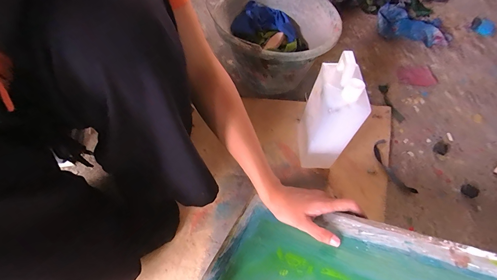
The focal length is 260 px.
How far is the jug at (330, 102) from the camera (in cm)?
44.7
